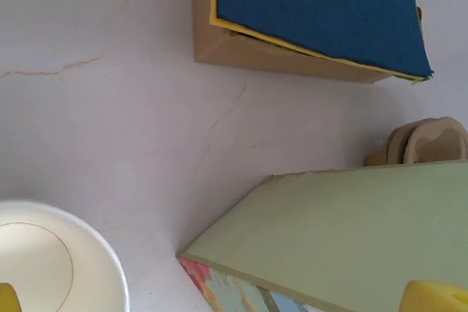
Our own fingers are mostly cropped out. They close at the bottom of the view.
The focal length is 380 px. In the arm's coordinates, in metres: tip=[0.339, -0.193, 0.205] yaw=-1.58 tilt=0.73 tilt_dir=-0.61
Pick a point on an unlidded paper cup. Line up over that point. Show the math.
Unlidded paper cup: at (31, 245)
Spot straight below the gripper: (132, 267)
Gap right in the image ~ -0.035 m
Gap up in the image ~ 0.004 m
Image right, in the arm's axes = (cos(yaw), sin(yaw)) = (cos(-1.58), sin(-1.58)) = (-0.009, -1.000)
Image up, in the arm's axes = (-sin(yaw), cos(yaw)) = (1.000, -0.009)
Move = gap right * image right + gap up * image up = -0.035 * (-0.009, -1.000) + 0.004 * (1.000, -0.009) = (0.004, 0.035) m
New position = tip + move = (0.339, -0.193) + (0.004, 0.035) = (0.343, -0.158) m
Distance to move = sqrt(0.004**2 + 0.035**2) = 0.035 m
Lined up already (within 0.02 m)? 0.035 >= 0.02, so no
